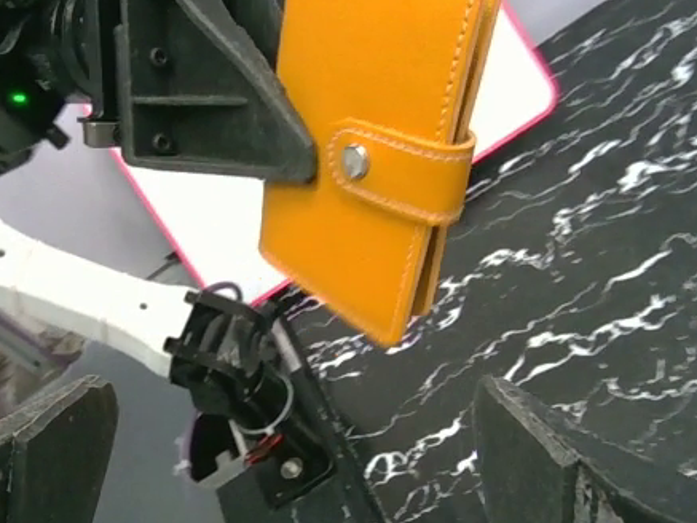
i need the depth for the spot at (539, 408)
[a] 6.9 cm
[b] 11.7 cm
b

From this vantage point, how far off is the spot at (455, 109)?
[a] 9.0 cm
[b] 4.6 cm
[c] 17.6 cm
c

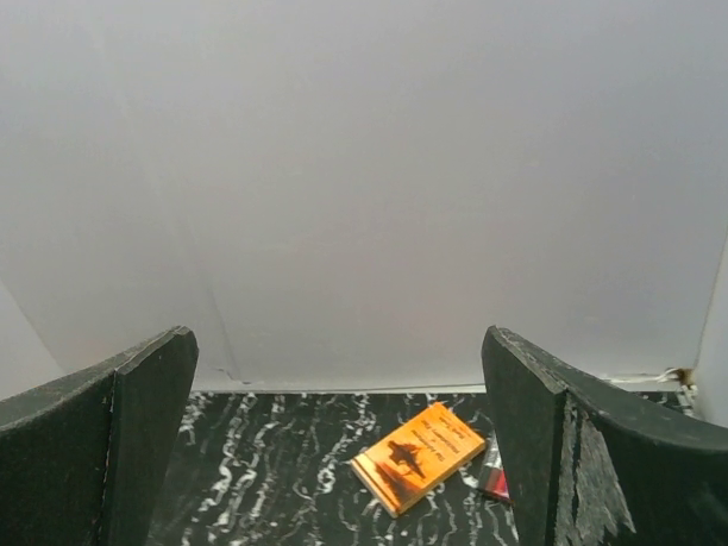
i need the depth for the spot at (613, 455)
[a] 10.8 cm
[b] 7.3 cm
b

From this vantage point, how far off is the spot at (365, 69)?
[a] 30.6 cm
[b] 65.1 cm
b

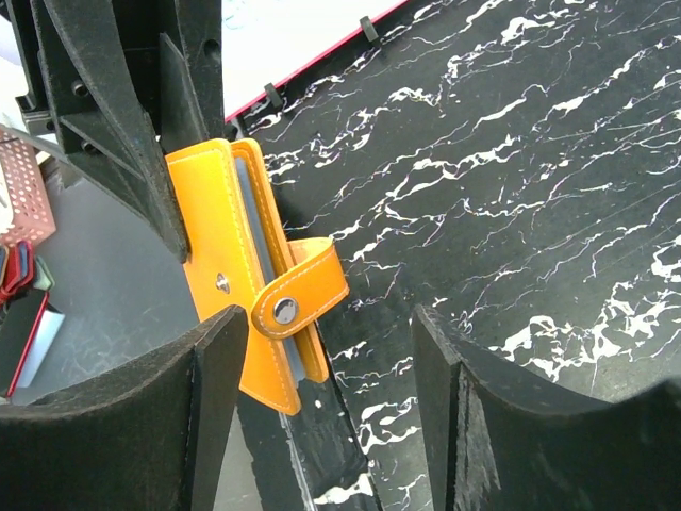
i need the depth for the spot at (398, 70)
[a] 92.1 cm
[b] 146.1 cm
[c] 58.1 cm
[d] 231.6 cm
c

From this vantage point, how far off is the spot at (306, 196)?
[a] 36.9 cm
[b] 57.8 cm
b

